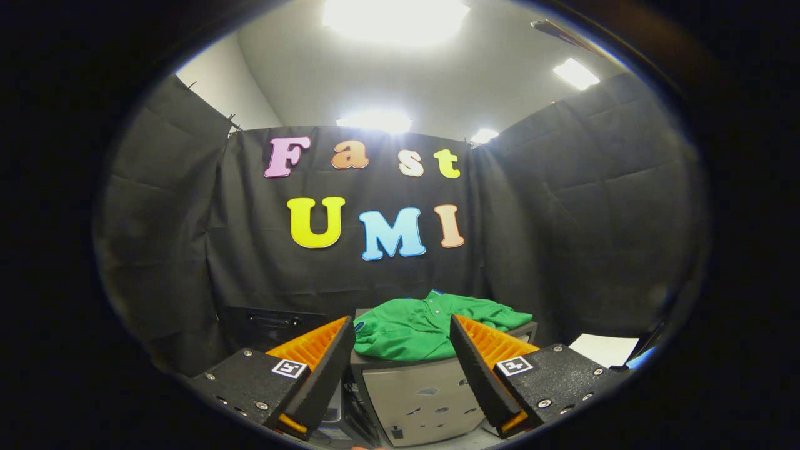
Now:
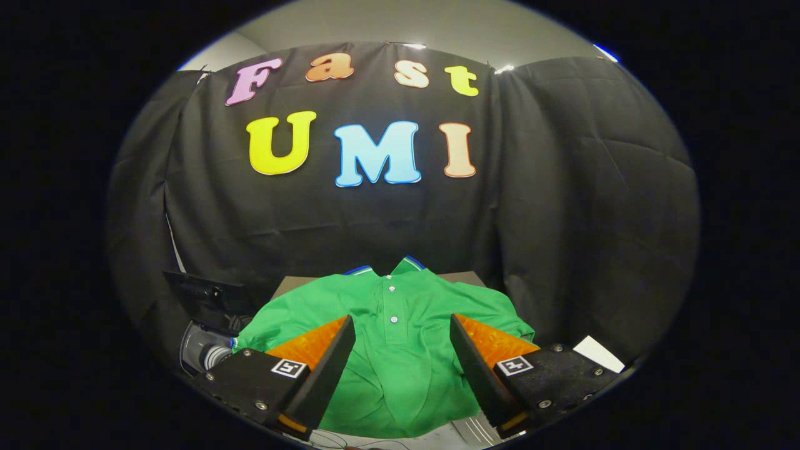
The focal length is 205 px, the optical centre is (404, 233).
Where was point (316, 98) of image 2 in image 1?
[343, 184]
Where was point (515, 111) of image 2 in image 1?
[488, 186]
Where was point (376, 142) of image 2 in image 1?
[391, 225]
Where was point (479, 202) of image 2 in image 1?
[470, 263]
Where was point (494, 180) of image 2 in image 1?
[479, 244]
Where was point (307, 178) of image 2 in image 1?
[339, 252]
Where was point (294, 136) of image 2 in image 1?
[328, 218]
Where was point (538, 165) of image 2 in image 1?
[510, 226]
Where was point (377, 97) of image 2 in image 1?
[388, 187]
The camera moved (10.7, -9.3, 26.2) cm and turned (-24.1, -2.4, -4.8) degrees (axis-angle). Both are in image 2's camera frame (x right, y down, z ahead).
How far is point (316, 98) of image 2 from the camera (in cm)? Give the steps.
Same point in image 1: (343, 184)
Lens distortion: too large to triangulate
Estimated depth ≈ 62.0 cm
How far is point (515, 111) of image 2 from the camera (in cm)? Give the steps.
Same point in image 1: (488, 186)
Lens distortion: too large to triangulate
Estimated depth ≈ 72.2 cm
